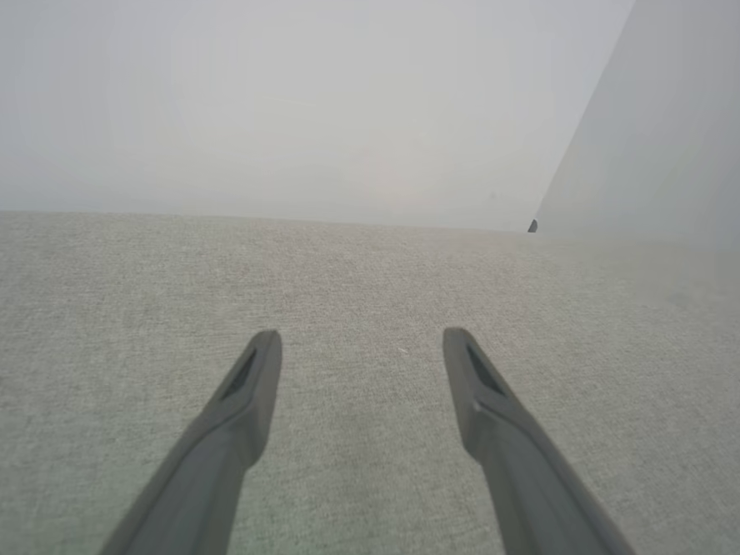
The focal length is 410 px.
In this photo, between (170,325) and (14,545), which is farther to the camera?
(170,325)

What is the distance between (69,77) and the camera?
0.429m

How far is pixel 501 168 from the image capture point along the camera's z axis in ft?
2.122

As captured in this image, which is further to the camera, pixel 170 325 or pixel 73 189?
pixel 73 189

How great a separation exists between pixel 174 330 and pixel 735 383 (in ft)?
1.127

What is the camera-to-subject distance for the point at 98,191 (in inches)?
19.95

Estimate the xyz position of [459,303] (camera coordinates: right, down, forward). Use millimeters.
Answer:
(58, 17, 269)

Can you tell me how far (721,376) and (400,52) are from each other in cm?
46.6

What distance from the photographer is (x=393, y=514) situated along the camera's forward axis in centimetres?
15.0

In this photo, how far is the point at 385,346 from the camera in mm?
220

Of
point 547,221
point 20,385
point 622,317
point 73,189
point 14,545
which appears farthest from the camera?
point 547,221

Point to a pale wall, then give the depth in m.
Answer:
(169, 94), 0.466 m

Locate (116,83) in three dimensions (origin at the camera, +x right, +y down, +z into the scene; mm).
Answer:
(-285, -218, 445)

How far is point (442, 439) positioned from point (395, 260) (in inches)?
6.06

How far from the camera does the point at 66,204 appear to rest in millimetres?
504

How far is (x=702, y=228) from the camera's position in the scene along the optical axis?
3.199ft

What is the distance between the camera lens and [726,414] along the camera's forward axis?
232 millimetres

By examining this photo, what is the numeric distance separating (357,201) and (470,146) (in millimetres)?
188
